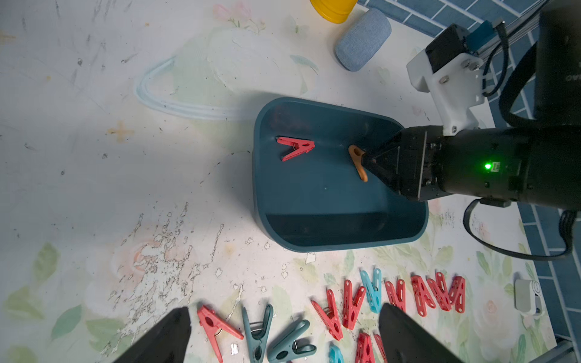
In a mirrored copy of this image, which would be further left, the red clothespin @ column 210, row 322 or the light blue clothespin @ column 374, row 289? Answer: the light blue clothespin
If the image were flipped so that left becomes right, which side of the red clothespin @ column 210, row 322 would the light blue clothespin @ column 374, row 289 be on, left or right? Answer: left
